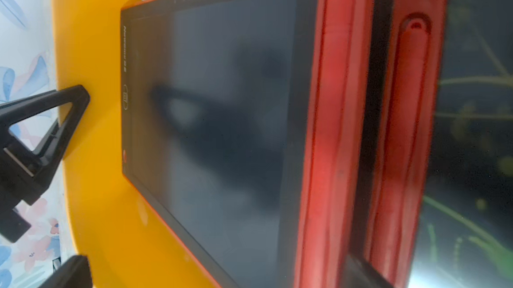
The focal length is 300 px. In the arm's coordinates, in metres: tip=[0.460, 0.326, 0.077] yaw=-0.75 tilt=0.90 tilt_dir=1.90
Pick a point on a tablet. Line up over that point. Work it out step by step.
Tablet: pixel (244, 51)
Where the gripper would land: (285, 234)
Offset right in the picture ≈ -0.026 m
Offset up in the picture ≈ 0.067 m
Picture right, in the arm's axes = (cos(yaw), sin(yaw)) = (cos(-0.75), sin(-0.75)) = (0.732, -0.682)
Picture up, in the arm's axes = (-sin(yaw), cos(yaw)) = (0.682, 0.732)
Move = offset right × picture right + offset up × picture up = -0.026 × (0.732, -0.682) + 0.067 × (0.682, 0.732) = (0.027, 0.067) m
New position = tip + move = (0.460, 0.326) + (0.027, 0.067) = (0.487, 0.393) m
Distance to move = √(0.027² + 0.067²) = 0.072 m
Lined up to begin with (within 0.02 m)? 0.072 ≥ 0.02, so no
